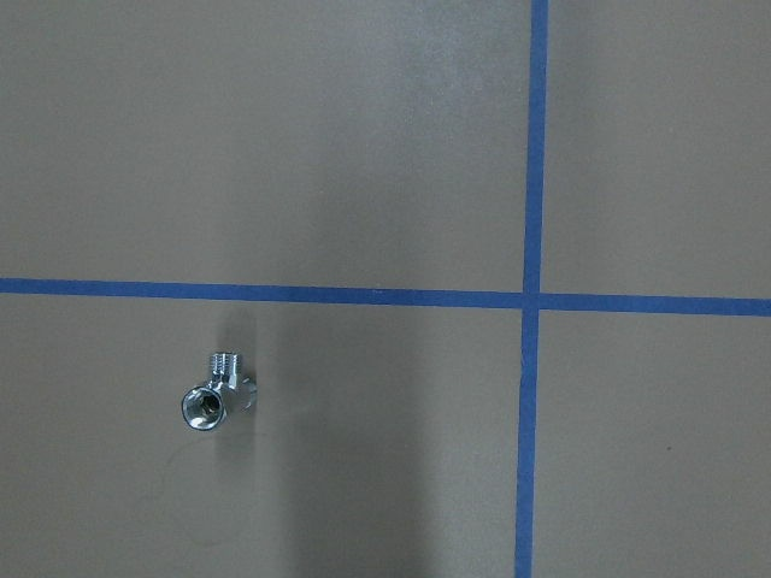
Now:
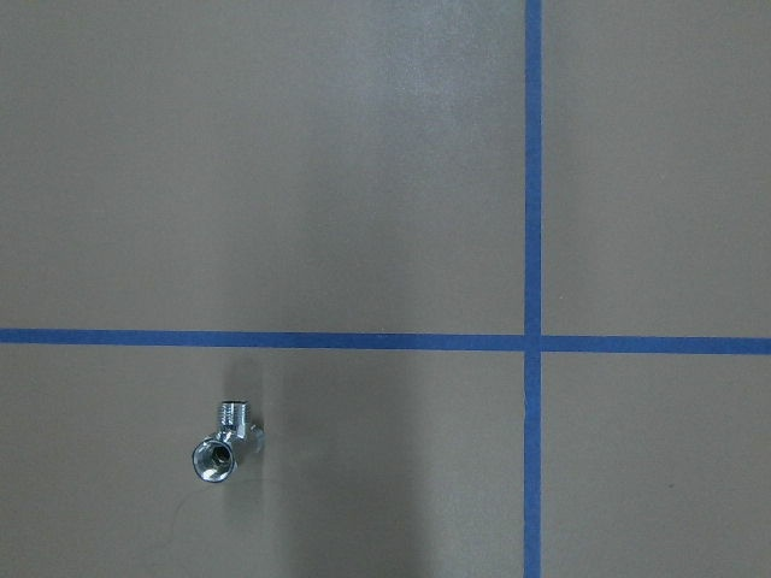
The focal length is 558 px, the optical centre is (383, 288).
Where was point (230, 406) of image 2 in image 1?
[221, 356]
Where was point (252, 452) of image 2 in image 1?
[244, 404]
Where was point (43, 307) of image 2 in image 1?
[41, 257]
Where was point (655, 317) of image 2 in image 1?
[658, 276]
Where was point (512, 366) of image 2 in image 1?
[509, 323]
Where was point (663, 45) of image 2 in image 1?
out of view
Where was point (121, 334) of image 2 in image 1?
[117, 285]
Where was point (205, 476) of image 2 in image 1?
[193, 423]
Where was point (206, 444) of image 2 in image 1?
[196, 392]
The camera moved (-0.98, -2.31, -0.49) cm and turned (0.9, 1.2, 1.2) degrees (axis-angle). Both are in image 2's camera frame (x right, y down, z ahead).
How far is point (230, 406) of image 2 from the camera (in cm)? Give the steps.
Same point in image 1: (221, 356)
Lens distortion: small
With the camera's turn undone = (221, 356) rotated by (-0.9, -1.2, -1.2) degrees = (209, 369)
Disparity in y = 369 − 406 = -37 px
Pixels from centre = 369 − 288 = 81 px
Depth = (focal length × move down − pixels from centre × move ahead) / disparity = (558 × (-2.31) − 81 × (-0.49)) / (-37) = (-1288.98 − (-39.69)) / (-37) = -1249.29 / (-37) = 33.8 cm
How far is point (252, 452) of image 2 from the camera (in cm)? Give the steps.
Same point in image 1: (244, 404)
Lens distortion: small
With the camera's turn undone = (244, 404) rotated by (-0.9, -1.2, -1.2) degrees = (234, 417)
Disparity in y = 417 − 452 = -35 px
Pixels from centre = 417 − 288 = 129 px
Depth = (focal length × move down − pixels from centre × move ahead) / disparity = (558 × (-2.31) − 129 × (-0.49)) / (-35) = (-1288.98 − (-63.21)) / (-35) = -1225.77 / (-35) = 35.0 cm
